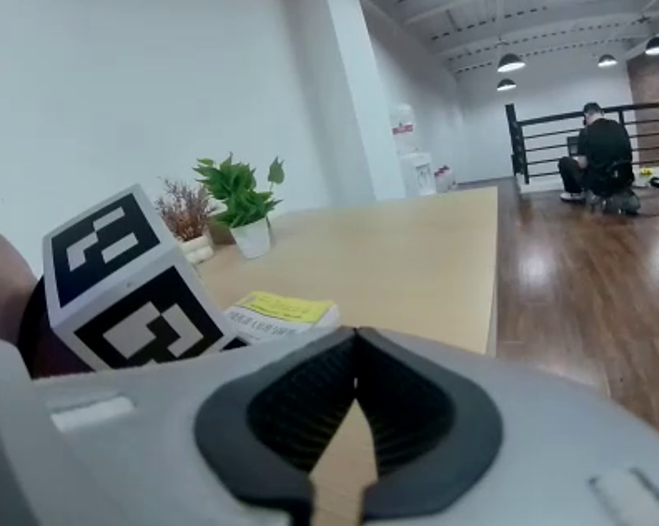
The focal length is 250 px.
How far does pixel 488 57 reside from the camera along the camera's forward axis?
10.825ft

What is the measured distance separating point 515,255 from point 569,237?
540mm

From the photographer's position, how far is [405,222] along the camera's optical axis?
0.63 metres

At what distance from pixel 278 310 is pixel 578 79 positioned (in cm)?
641.0

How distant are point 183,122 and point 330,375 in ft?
3.75

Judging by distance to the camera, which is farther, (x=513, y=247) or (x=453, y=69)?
(x=453, y=69)

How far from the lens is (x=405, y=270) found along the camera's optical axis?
404 mm

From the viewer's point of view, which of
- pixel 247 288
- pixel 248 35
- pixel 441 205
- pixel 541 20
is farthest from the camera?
pixel 541 20

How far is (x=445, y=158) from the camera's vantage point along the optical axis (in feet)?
12.36

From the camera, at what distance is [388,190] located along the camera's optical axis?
1.69m

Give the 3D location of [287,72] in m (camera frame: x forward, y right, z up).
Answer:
(1.215, -0.289, 1.119)

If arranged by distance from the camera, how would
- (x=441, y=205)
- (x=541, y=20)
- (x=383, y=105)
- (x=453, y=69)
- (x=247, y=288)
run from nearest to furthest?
(x=247, y=288), (x=441, y=205), (x=383, y=105), (x=541, y=20), (x=453, y=69)

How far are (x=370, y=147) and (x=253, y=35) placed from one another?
98.9 cm

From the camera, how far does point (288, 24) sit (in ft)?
3.77

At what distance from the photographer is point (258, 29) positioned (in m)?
1.01

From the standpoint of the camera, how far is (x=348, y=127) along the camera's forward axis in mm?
1414

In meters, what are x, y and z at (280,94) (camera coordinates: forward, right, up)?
(1.203, -0.307, 0.940)

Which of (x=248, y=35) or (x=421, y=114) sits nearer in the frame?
(x=248, y=35)

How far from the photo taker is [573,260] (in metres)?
1.24

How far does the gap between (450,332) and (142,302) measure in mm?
267

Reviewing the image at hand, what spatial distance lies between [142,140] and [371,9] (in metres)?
2.79

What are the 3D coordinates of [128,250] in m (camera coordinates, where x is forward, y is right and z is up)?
(0.104, -0.094, 0.001)
